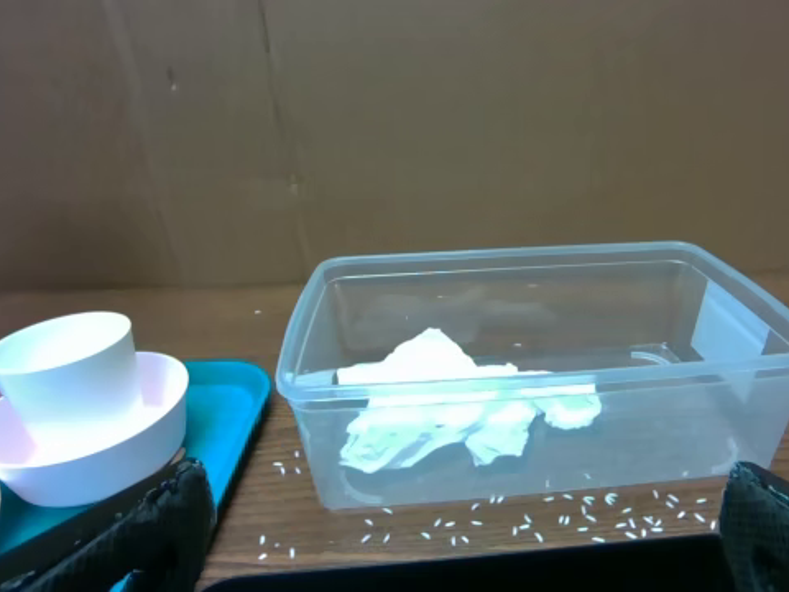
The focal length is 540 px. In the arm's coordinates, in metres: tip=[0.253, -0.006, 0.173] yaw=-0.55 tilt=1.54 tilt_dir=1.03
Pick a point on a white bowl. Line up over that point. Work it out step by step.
White bowl: pixel (58, 476)
Spot straight below the gripper: below the picture
Error right in the picture ≈ -0.231 m
Error up in the picture ≈ 0.148 m
Picture right, in the arm's axes = (cos(yaw), sin(yaw)) = (cos(-0.55), sin(-0.55)) = (0.853, -0.523)
Picture up, in the arm's axes = (-sin(yaw), cos(yaw)) = (0.523, 0.853)
Move = error right × picture right + error up × picture up = -0.231 × (0.853, -0.523) + 0.148 × (0.523, 0.853) = (-0.120, 0.247) m
New position = tip + move = (0.253, -0.006) + (-0.120, 0.247) = (0.133, 0.241) m
Length of the move = √((-0.120)² + 0.247²) = 0.275 m
Lined up before moving (within 0.02 m)? 0.275 ≥ 0.02, so no
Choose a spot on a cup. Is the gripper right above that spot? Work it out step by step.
Cup: pixel (61, 387)
Spot straight below the gripper: below the picture
Error right in the picture ≈ -0.240 m
Error up in the picture ≈ 0.183 m
Picture right, in the arm's axes = (cos(yaw), sin(yaw)) = (cos(-0.55), sin(-0.55)) = (0.853, -0.523)
Picture up, in the arm's axes = (-sin(yaw), cos(yaw)) = (0.523, 0.853)
Move = error right × picture right + error up × picture up = -0.240 × (0.853, -0.523) + 0.183 × (0.523, 0.853) = (-0.109, 0.282) m
New position = tip + move = (0.253, -0.006) + (-0.109, 0.282) = (0.144, 0.276) m
Length of the move = √((-0.109)² + 0.282²) = 0.302 m
Lined up (within 0.02 m)? 0.302 ≥ 0.02, so no
